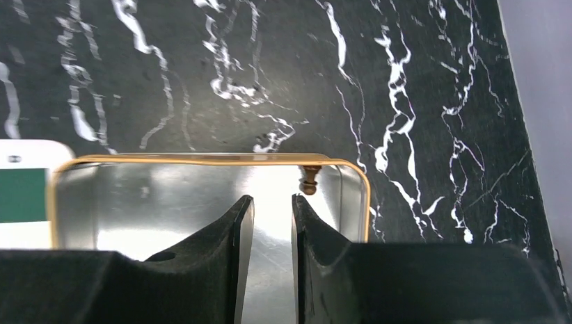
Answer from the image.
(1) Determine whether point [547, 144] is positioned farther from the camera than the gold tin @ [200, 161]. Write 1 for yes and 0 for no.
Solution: 1
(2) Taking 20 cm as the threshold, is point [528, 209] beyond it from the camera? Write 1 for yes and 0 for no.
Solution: 1
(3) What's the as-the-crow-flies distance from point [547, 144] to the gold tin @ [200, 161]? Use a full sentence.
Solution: The segment joining point [547, 144] and the gold tin @ [200, 161] has a length of 30.4 cm.
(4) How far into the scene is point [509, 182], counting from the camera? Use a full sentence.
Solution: Seen from the camera, point [509, 182] lies at a depth of 27.0 cm.
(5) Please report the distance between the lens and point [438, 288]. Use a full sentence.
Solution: Point [438, 288] is at a depth of 3.1 cm.
